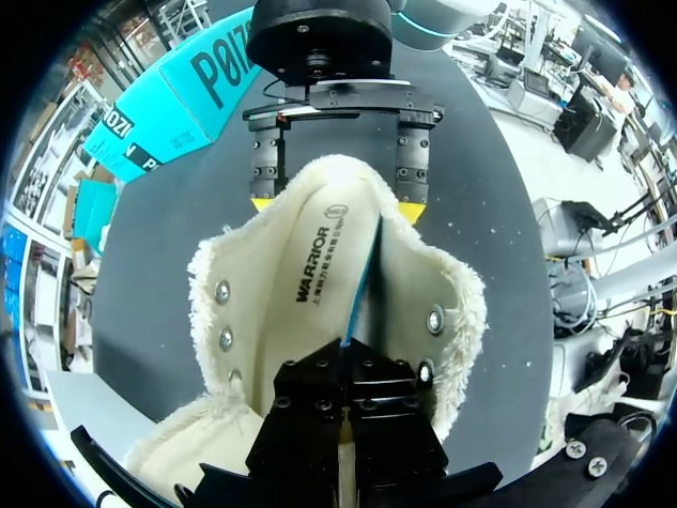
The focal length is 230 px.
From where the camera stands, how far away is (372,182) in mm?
140

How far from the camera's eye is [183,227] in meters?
0.222

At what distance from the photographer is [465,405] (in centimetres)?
12.7

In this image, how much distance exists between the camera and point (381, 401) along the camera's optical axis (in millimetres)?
63

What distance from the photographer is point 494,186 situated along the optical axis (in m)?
0.181

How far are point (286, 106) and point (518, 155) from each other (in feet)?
5.168

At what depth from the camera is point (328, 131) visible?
0.231 m

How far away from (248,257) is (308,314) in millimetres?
43

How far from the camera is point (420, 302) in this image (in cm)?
8.1

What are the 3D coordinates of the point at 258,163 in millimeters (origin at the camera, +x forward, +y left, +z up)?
(146, 57, 65)

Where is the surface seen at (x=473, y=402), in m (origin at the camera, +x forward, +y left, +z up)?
(0.127, -0.106, -0.117)

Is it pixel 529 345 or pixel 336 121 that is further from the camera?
pixel 336 121

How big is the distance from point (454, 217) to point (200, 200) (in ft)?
0.896

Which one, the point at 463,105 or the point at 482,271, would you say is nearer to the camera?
the point at 482,271

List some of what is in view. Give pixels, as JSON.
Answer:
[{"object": "cream insole", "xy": [322, 266]}]

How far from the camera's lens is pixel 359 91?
108 millimetres

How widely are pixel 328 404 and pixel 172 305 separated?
0.720 ft

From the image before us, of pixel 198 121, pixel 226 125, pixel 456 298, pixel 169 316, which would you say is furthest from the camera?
pixel 226 125
